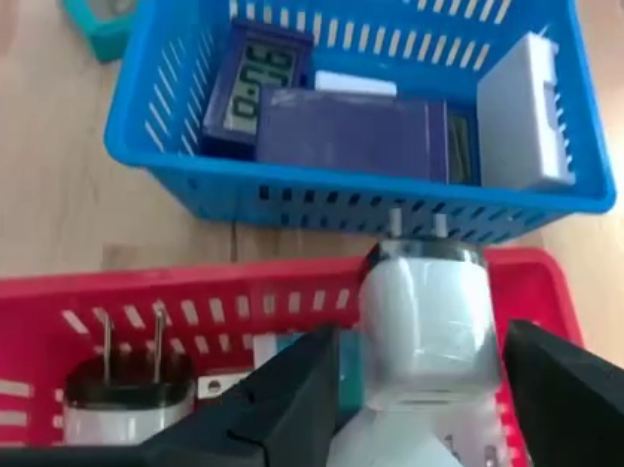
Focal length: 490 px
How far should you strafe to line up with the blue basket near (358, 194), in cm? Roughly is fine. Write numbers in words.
Two centimetres to the left.
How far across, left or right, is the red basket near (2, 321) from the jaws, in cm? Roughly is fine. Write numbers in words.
Eleven centimetres to the left.
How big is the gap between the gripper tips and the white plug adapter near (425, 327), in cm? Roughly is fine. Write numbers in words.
One centimetre.
